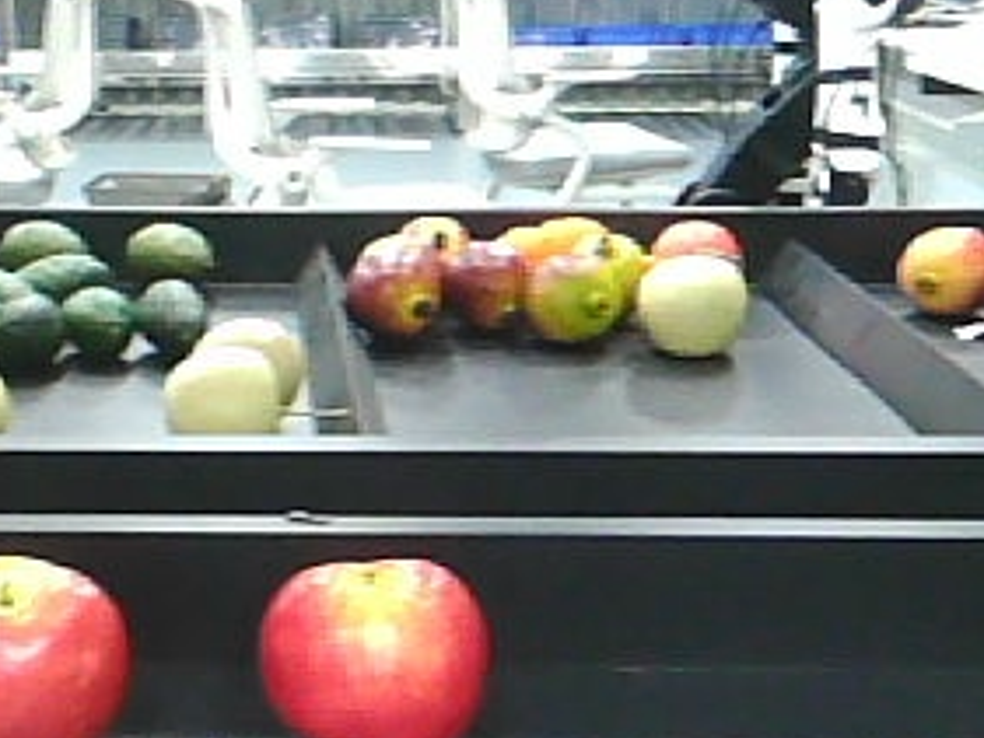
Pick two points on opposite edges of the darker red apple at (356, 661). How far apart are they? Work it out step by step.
Physical span: about 9.7 cm
Opposite edges: (260, 661), (488, 661)
Span in the image = 488 - 260 = 228 px
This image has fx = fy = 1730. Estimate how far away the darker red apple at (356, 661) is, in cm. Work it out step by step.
Depth = focal length * physical span / span in the image = 1730 * 9.7 / 228 = 73.6 cm
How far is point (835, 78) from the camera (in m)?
2.27
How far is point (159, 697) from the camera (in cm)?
82.0
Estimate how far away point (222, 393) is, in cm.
107.5
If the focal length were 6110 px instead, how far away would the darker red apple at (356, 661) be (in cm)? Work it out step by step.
Depth = focal length * physical span / span in the image = 6110 * 9.7 / 228 = 259.9 cm
